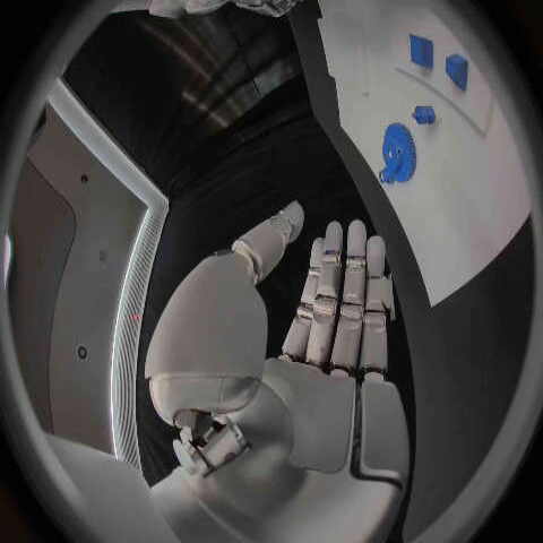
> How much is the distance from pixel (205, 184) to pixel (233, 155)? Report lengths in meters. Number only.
0.325
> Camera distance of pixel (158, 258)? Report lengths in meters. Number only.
1.223
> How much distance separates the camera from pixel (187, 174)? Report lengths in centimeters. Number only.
140.1
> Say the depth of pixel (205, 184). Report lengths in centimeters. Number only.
120.8
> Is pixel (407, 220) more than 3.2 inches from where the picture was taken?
Yes
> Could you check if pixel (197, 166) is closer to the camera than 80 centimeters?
No
